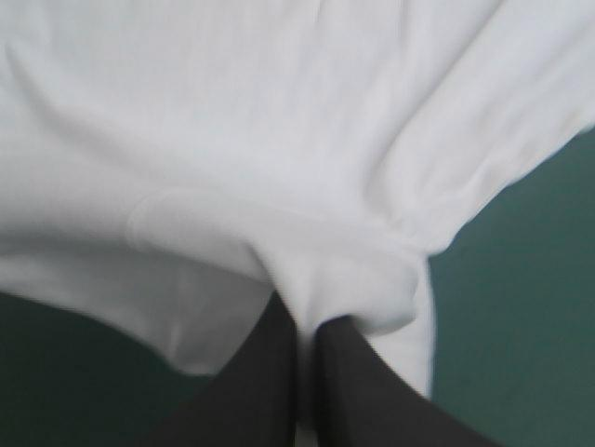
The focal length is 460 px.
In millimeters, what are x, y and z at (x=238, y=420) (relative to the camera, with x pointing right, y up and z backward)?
(-8, -31, -65)

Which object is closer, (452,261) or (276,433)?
(276,433)

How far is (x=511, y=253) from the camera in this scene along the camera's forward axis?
0.240m

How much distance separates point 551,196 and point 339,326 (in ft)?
0.645

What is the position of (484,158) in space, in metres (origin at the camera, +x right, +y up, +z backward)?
(0.096, 0.022, -0.236)

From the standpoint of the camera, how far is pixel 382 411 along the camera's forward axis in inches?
2.66

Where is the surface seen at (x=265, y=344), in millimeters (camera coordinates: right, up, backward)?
(-6, -28, -90)

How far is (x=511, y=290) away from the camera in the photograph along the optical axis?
237 mm

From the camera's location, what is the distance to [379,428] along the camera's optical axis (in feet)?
0.204

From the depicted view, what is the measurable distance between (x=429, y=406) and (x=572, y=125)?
0.749ft

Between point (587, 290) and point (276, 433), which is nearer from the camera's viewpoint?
point (276, 433)

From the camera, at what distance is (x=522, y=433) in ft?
0.732

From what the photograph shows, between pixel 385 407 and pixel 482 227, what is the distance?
0.195 metres

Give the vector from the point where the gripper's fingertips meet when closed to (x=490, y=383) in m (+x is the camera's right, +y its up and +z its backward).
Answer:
(0.094, -0.057, -0.106)

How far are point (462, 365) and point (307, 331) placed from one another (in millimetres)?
160

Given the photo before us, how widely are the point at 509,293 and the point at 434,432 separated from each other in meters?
0.198

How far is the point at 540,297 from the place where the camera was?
235 mm

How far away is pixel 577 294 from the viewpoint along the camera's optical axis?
0.770 ft

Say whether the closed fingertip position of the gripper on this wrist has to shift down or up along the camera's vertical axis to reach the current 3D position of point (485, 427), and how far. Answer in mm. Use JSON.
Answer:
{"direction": "down", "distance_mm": 77}

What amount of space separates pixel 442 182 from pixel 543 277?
73mm

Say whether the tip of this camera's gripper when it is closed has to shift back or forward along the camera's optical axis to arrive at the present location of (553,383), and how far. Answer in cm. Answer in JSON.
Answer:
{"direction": "forward", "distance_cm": 10.6}

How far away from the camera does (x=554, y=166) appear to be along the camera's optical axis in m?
0.247

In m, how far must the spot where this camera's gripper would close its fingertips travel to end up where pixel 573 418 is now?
0.182

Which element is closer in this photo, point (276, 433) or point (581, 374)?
point (276, 433)

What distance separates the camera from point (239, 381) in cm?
7.7
